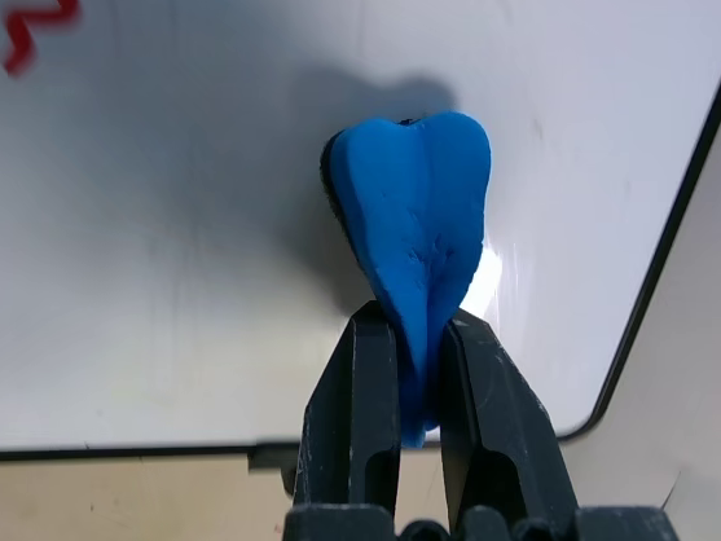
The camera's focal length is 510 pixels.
the point at [694, 52] z distance from camera (m) = 0.129
the point at [297, 77] depth value (m) = 0.114
the point at [574, 207] or the point at [650, 527] nearer camera = point at [650, 527]
the point at [155, 409] distance from lens (m) = 0.142
the point at [663, 146] depth value (m) = 0.138
sensor-to-point at [212, 386] distance (m) = 0.142
true distance the point at [574, 207] to the point at [694, 52] (m) = 0.048
